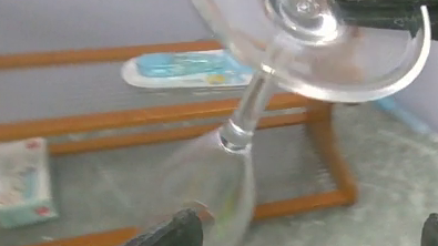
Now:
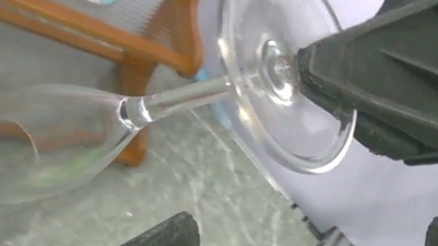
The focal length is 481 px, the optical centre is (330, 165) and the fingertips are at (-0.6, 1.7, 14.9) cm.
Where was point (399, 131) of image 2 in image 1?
out of view
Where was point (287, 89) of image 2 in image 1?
[329, 25]
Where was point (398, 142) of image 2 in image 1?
out of view
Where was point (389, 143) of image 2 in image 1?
out of view
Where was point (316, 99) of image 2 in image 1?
[369, 20]
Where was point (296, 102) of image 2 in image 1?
[347, 34]
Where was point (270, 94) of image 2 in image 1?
[308, 41]
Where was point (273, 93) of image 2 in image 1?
[311, 38]
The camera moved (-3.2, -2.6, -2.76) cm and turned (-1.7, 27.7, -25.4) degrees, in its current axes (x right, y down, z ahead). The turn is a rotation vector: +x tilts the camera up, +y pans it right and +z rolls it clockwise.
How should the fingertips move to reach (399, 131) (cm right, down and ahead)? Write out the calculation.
In image 1: out of view, so can't triangulate
Estimated depth ≈ 19.8 cm
Right of the camera = (x − centre x) × depth ÷ focal length = (399 − 330) × 19.8 ÷ 481 = 2.8 cm
Down from the camera = (y − centre y) × depth ÷ focal length = (131 − 165) × 19.8 ÷ 481 = -1.4 cm
Offset = (right, down, depth) − fingertips = (2.8, -1.4, 19.8) − (-0.6, 1.7, 14.9) = (3.4, -3.1, 4.9) cm
Between the fingers? no
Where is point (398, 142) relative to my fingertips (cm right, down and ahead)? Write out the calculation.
In image 1: out of view, so can't triangulate
Estimated depth ≈ 20.4 cm
Right of the camera = (x − centre x) × depth ÷ focal length = (398 − 330) × 20.4 ÷ 481 = 2.9 cm
Down from the camera = (y − centre y) × depth ÷ focal length = (142 − 165) × 20.4 ÷ 481 = -1.0 cm
Offset = (right, down, depth) − fingertips = (2.9, -1.0, 20.4) − (-0.6, 1.7, 14.9) = (3.5, -2.7, 5.5) cm
Between the fingers? no
